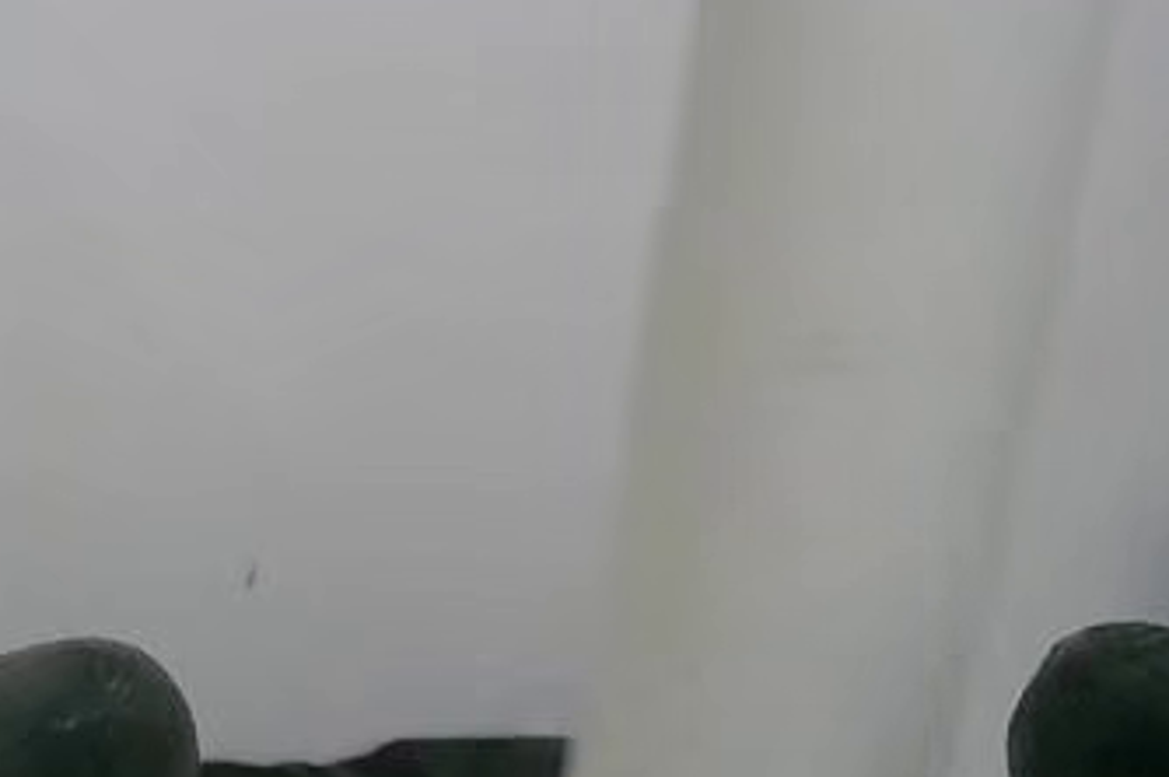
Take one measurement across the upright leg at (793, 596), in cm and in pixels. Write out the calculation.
Physical size ≈ 2.2 cm
Edges: (614, 568), (977, 626)
Size in the image = √((977 − 614)² + (626 − 568)²) = 368 px
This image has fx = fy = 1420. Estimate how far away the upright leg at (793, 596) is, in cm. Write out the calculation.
Depth = focal length × physical size ÷ size in the image = 1420 × 2.2 ÷ 368 = 8.5 cm
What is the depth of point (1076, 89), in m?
0.082
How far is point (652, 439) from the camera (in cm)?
8.5
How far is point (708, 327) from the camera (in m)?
0.080
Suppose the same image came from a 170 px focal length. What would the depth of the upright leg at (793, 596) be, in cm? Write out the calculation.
Depth = focal length × physical size ÷ size in the image = 170 × 2.2 ÷ 368 = 1.0 cm
